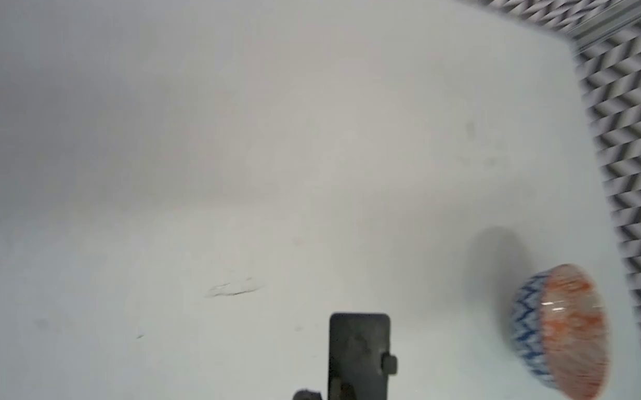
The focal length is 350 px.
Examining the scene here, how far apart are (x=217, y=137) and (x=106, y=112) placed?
75 millimetres

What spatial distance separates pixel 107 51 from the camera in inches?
8.49

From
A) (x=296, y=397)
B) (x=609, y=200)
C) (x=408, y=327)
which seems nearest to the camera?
(x=296, y=397)

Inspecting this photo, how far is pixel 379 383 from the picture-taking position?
11.0 cm

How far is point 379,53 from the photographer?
1.225ft

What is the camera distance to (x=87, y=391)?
0.18m

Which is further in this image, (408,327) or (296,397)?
(408,327)

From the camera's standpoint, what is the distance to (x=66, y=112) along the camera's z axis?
19.5 cm

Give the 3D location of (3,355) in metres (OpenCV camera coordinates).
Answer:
(-0.164, 0.075, 0.162)

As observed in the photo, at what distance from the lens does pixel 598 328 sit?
1.382 ft

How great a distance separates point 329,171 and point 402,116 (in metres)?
0.12

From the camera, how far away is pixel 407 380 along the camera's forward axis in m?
0.31

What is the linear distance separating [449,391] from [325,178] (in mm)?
211

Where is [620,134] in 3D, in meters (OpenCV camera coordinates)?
(0.490, -0.105, 0.647)

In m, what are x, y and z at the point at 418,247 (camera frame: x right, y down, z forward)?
(0.090, 0.041, 0.347)

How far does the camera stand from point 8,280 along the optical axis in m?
0.17

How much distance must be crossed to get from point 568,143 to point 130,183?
64.0 centimetres

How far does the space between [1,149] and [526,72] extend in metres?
0.64

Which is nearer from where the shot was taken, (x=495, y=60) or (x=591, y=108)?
(x=495, y=60)

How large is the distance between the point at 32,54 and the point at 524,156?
0.54 meters

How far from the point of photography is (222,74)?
0.860 ft

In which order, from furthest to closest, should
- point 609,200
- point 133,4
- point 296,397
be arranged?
point 609,200 > point 133,4 > point 296,397
